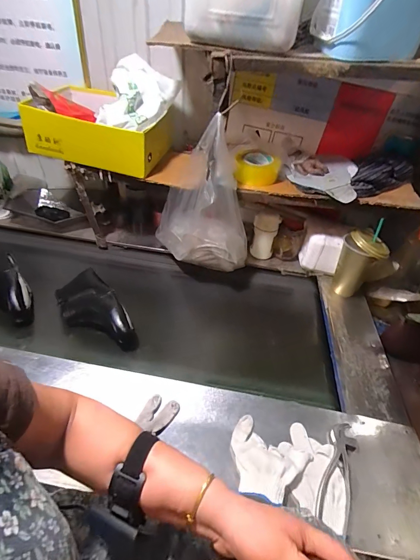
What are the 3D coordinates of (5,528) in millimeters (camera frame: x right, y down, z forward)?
(-138, 168, 220)

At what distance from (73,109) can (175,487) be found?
3.013 ft

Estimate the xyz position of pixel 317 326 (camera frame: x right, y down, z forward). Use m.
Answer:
(0.280, 0.121, 0.854)

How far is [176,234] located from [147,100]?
0.37 meters

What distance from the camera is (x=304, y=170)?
36.29 inches

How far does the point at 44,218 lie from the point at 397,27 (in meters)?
1.07

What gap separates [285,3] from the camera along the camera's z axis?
0.66 metres

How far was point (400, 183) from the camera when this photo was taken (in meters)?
0.95

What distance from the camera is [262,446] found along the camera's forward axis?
0.58m

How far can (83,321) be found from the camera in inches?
31.88

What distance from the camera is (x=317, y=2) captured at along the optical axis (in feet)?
2.53

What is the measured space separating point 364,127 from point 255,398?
0.90 meters

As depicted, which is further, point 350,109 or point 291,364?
point 350,109

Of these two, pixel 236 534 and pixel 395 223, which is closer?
pixel 236 534

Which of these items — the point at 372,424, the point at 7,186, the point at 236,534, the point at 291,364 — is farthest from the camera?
the point at 7,186

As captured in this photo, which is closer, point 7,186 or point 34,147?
point 34,147

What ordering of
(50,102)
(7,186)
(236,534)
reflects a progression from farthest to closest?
(7,186) → (50,102) → (236,534)

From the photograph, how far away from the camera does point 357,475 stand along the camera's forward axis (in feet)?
1.87

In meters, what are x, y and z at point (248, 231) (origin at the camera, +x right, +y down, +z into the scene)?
(0.145, -0.181, 1.218)

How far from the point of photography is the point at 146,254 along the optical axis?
1.07 metres

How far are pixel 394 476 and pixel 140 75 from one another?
40.42 inches

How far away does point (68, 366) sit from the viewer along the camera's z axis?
0.67 metres

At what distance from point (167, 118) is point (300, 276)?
66.1cm
